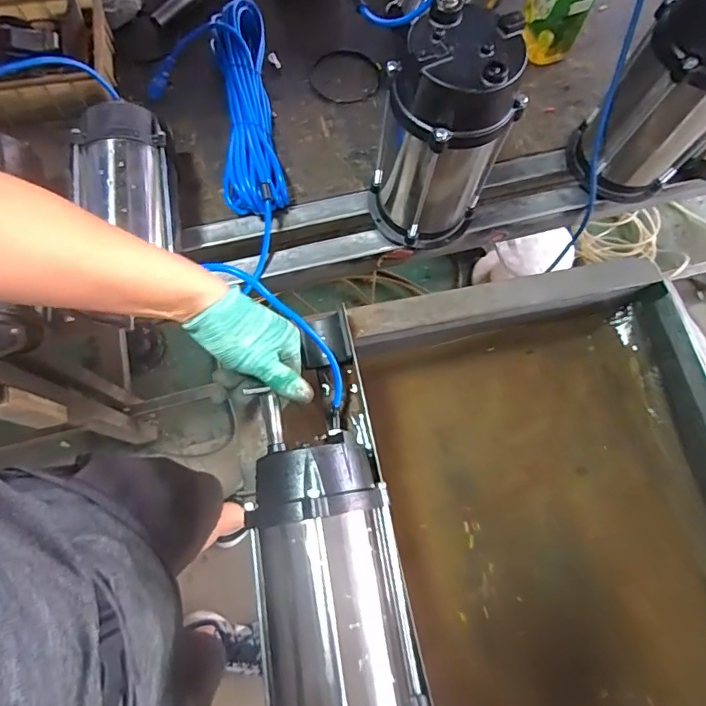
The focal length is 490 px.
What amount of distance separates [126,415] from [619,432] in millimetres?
1008

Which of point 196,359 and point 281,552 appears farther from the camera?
point 196,359

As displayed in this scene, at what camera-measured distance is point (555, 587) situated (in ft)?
2.321

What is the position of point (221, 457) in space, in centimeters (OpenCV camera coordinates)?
(-35.5, 28.1, 132.6)

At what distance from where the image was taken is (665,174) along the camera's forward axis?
0.633 metres

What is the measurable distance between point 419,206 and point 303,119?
0.879ft

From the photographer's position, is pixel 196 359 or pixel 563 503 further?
pixel 196 359

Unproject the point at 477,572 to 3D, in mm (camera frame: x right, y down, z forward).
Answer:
(179, 314, 714)

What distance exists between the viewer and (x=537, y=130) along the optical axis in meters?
0.693

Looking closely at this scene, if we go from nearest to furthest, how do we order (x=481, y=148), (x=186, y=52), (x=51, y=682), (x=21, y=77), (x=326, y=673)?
(x=51, y=682) → (x=326, y=673) → (x=481, y=148) → (x=21, y=77) → (x=186, y=52)

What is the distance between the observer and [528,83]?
0.725 m

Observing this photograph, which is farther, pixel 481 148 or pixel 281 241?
pixel 281 241

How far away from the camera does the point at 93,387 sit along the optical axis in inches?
39.32

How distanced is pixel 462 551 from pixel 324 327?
39.1cm

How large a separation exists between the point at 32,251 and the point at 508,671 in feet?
2.419

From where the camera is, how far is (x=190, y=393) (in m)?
1.201

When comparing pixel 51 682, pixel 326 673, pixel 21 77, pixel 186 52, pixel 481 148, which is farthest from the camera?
pixel 186 52

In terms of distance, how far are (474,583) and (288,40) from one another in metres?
0.868

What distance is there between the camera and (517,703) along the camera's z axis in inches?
25.49

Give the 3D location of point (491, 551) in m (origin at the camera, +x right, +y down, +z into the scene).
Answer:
(0.202, 0.290, 0.726)

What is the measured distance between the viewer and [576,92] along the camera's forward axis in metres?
0.728

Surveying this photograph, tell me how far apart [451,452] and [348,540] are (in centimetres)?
35.2

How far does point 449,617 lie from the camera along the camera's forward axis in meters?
0.686
